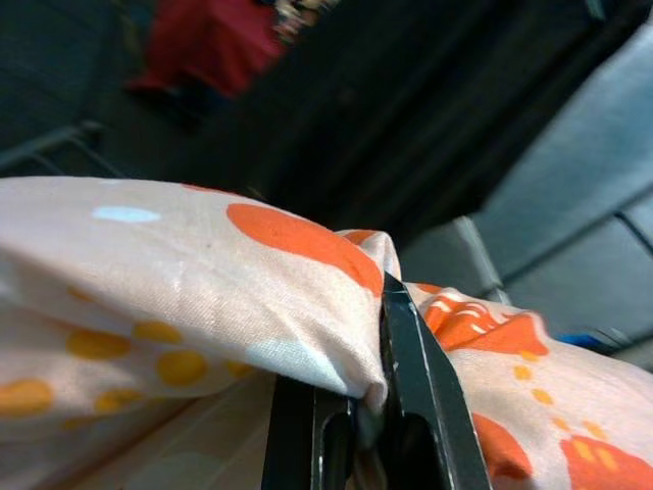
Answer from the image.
<question>Report the point-to-point distance between the surface at <515, 327> and the surface at <605, 377>.</question>
<answer>2.9 centimetres</answer>
<question>Which is the closer of the two, the surface at <605, 377> or the surface at <269, 301>?</question>
<answer>the surface at <269, 301></answer>
<question>the depth at the surface at <87, 304>?</question>
<answer>6.2 centimetres</answer>
